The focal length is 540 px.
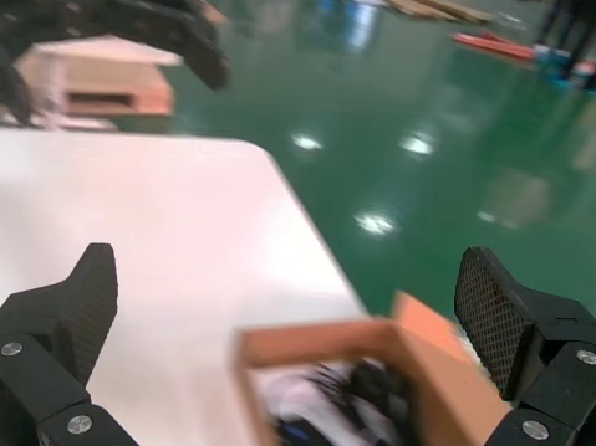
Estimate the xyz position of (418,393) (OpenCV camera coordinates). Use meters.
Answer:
(0.118, 0.168, 0.542)

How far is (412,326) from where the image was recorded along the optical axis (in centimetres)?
58.0

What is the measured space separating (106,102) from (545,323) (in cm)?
264.0

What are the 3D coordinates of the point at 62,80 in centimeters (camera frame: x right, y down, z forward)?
(-60.4, -36.7, 134.9)

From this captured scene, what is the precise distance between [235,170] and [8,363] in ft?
2.502

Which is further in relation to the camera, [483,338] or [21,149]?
[21,149]

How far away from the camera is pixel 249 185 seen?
0.818m

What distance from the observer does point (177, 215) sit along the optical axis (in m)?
0.734

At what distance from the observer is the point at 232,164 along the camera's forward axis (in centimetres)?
85.6

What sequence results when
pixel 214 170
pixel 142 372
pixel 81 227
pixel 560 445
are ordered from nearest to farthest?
pixel 560 445
pixel 142 372
pixel 81 227
pixel 214 170

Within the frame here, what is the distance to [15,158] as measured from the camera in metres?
0.774

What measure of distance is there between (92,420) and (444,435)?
49.0 centimetres

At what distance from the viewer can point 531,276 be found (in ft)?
7.366

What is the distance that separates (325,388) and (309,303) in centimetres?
12.5

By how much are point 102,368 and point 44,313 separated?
17.85 inches

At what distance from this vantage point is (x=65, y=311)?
110 mm

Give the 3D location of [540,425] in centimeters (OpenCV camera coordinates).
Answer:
(3.7, 3.1, 8.4)

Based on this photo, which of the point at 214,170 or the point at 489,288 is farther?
the point at 214,170

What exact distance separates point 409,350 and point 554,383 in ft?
1.561

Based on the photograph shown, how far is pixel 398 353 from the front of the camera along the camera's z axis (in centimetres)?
56.8

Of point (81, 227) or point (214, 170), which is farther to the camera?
point (214, 170)

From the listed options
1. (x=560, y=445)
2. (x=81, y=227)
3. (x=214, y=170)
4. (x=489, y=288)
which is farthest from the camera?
(x=214, y=170)

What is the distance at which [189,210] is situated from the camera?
2.445 ft
